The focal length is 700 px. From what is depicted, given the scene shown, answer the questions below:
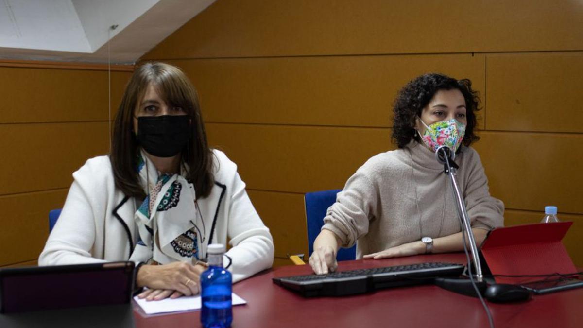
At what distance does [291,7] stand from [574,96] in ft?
5.43

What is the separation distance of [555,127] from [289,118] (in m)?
1.50

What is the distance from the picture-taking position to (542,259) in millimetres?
1943

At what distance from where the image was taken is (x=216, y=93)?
437cm

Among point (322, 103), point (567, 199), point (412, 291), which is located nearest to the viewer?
point (412, 291)

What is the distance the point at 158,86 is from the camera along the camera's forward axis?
2096 mm

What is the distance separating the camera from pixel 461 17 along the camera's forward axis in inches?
141

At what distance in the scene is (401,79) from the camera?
378cm

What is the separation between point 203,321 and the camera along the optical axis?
1.52 m

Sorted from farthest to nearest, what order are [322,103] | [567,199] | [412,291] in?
[322,103], [567,199], [412,291]

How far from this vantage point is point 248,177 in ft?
14.2

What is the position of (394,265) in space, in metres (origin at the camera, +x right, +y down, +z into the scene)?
(0.31, 0.31, 2.10)

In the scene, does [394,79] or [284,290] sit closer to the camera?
[284,290]

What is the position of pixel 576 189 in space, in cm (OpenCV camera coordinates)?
(139, 13, 340)

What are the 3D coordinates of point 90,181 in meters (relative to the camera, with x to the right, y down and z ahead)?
(-0.58, 0.05, 2.02)

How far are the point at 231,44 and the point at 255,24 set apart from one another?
21cm

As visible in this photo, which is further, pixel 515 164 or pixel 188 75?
pixel 188 75

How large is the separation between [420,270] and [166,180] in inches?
31.5

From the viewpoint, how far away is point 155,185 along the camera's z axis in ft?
6.91

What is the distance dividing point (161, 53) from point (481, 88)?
205cm

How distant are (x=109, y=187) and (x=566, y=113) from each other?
2.33 m

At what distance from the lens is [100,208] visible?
201cm

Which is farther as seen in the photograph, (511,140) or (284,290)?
(511,140)
